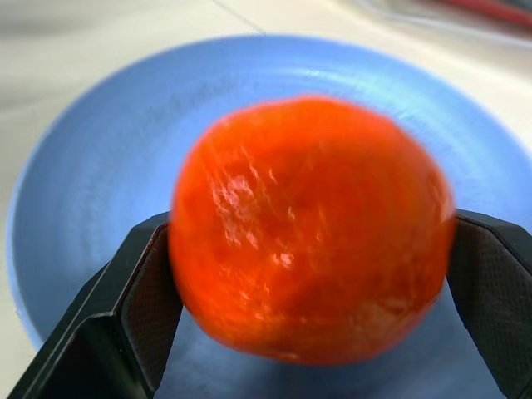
### Check whether the width of the fruit @ (307, 229) is under 30 mm.
no

### Which one is closer up, the plate @ (100, 182) or the fruit @ (307, 229)? Reply in plain English.
The fruit, it seems.

### how far is the fruit @ (307, 229) from the plate @ (100, 182) in real life
Reply in plain English.
It's about 106 mm.

